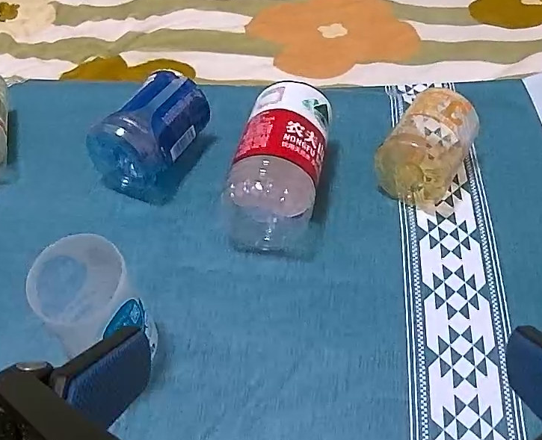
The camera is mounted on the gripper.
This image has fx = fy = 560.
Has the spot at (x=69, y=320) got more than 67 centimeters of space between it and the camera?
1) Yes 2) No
2)
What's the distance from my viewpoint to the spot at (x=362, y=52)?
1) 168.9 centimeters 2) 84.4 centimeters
2)
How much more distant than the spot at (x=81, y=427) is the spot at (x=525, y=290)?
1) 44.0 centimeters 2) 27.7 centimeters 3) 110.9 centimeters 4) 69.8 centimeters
2)
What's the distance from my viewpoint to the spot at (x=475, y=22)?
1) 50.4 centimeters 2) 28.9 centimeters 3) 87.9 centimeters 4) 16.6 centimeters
3)
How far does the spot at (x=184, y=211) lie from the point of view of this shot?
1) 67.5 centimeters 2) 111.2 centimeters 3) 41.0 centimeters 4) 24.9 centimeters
3)
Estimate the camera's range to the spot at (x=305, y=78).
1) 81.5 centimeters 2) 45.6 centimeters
1)
